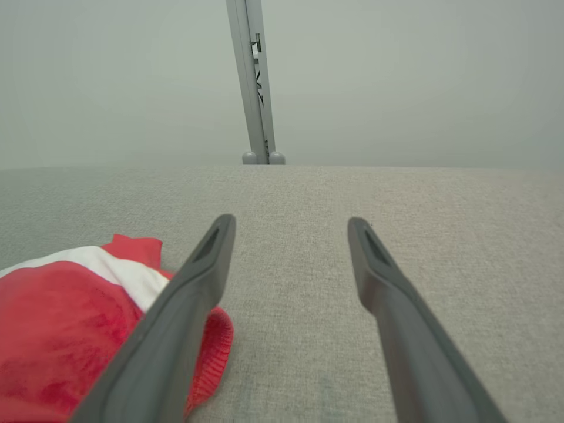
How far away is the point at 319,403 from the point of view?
16.4 centimetres

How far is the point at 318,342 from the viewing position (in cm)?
19.1

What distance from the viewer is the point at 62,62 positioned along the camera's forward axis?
664mm

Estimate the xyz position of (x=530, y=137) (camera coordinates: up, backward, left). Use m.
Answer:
(0.153, -0.557, -0.514)

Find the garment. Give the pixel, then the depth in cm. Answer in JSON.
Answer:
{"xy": [38, 335], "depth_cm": 13.0}

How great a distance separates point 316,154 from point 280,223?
16.96 inches

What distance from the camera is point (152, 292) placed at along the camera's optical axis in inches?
6.19

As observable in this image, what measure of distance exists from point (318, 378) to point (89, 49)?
0.793m

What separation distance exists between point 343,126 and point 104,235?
0.506 meters

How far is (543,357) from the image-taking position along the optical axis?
16.9 centimetres

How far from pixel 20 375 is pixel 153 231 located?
0.613 ft

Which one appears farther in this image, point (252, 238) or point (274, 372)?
point (252, 238)

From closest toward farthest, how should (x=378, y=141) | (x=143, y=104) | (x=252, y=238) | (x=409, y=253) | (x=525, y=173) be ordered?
1. (x=409, y=253)
2. (x=252, y=238)
3. (x=525, y=173)
4. (x=378, y=141)
5. (x=143, y=104)

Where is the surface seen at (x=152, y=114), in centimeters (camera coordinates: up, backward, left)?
(23.7, -70.6, 31.7)

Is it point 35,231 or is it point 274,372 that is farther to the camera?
point 35,231

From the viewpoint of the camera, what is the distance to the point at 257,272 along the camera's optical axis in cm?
24.1

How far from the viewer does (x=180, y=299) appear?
0.238 feet

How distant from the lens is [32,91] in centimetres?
72.8
